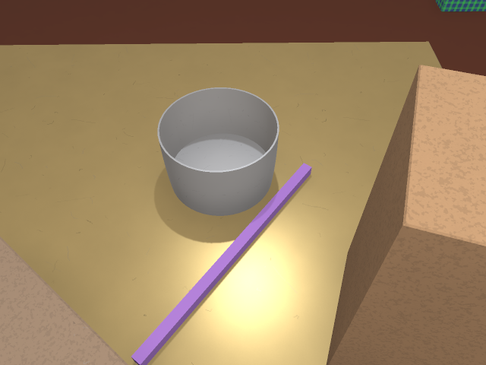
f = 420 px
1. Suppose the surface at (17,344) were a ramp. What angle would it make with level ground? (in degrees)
about 0°
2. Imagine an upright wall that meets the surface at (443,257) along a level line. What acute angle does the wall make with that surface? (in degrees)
about 0°
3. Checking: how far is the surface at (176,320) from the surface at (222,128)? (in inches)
about 8in
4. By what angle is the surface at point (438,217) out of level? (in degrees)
about 0°
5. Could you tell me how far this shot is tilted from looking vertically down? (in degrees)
about 39°
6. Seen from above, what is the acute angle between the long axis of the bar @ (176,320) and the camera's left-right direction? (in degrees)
about 53°
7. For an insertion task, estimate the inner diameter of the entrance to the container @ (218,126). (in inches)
about 4in
